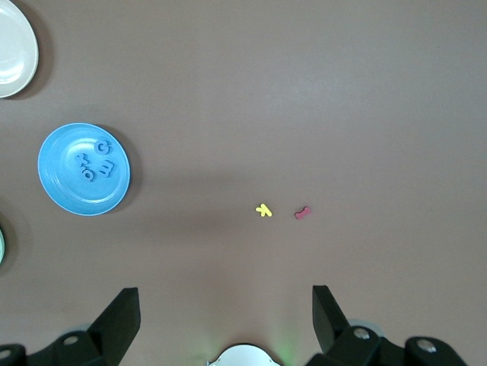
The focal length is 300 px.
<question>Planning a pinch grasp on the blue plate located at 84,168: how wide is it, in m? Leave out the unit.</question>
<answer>0.195</answer>
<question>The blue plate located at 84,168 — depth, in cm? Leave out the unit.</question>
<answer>63.3</answer>
